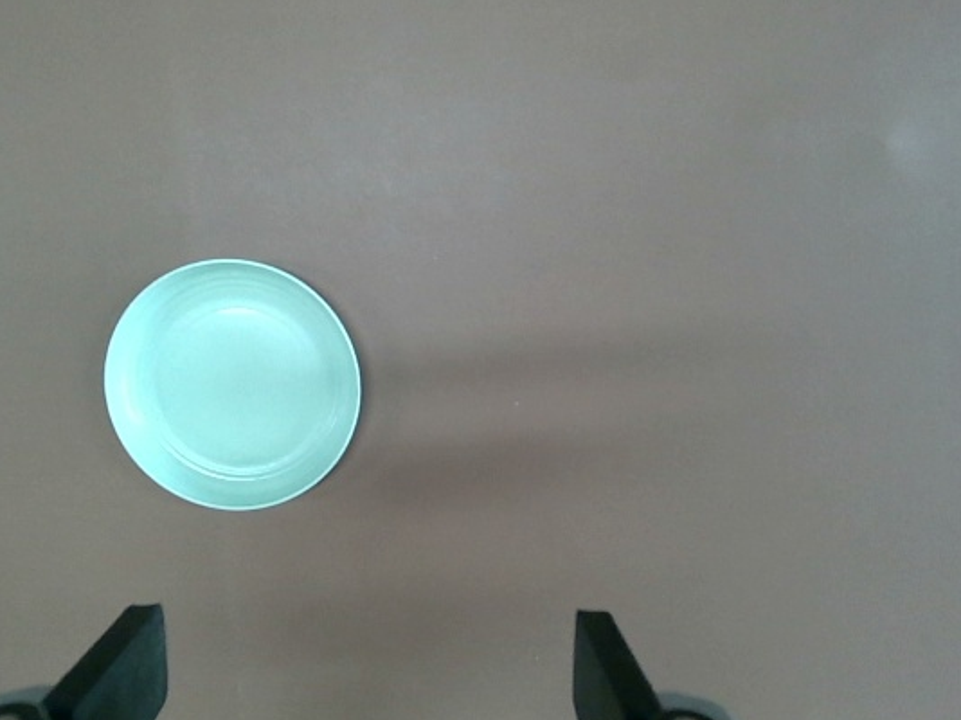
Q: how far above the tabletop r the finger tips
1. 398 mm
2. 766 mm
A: 1
